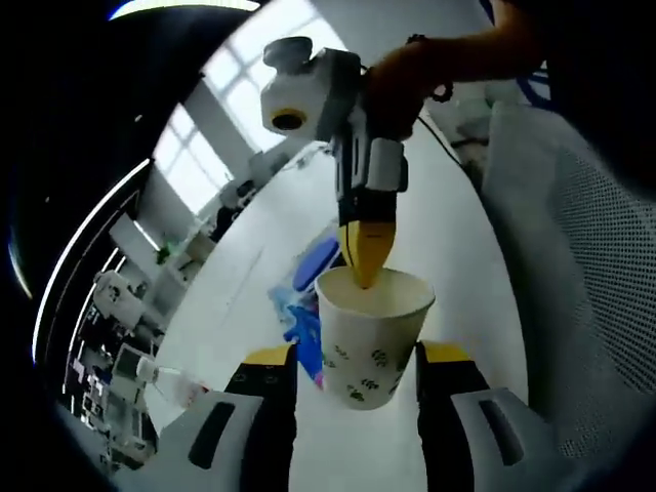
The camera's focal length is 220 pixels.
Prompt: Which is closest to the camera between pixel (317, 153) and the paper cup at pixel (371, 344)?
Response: The paper cup at pixel (371, 344).

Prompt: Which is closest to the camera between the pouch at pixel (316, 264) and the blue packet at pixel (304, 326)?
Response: The blue packet.

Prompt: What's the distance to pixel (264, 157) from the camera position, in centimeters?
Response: 196.7 cm.

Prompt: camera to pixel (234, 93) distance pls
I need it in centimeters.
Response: 195.5 cm.

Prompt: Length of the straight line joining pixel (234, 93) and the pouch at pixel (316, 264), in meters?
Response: 2.995 m.

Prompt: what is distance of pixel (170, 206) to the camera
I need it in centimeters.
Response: 349.4 cm.

